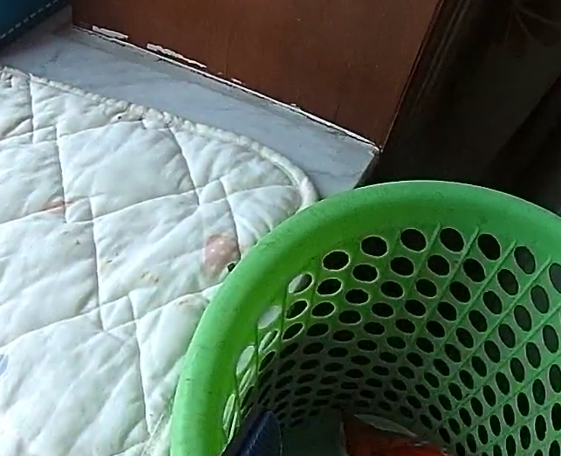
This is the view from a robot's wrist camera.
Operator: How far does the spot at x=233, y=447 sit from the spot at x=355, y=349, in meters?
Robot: 0.249 m
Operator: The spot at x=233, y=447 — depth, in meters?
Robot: 0.100 m
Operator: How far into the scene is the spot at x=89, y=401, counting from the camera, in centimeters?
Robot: 22.7 cm
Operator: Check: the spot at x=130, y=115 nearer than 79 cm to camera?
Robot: yes
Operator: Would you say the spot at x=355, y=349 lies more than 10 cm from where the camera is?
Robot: yes
